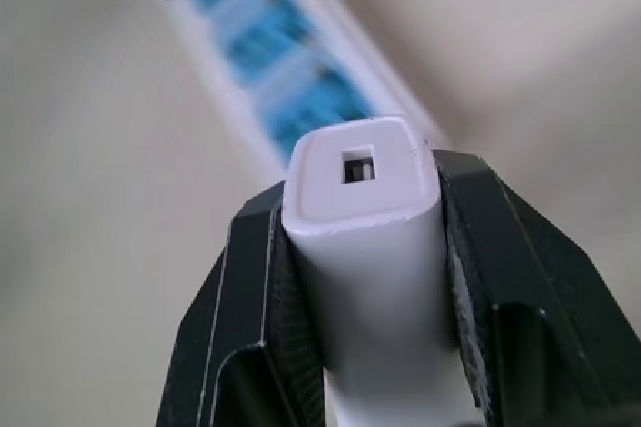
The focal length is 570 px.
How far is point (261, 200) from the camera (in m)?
0.087
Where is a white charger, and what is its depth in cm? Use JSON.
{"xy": [361, 214], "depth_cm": 7.4}
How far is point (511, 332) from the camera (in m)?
0.063
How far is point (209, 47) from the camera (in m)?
0.199
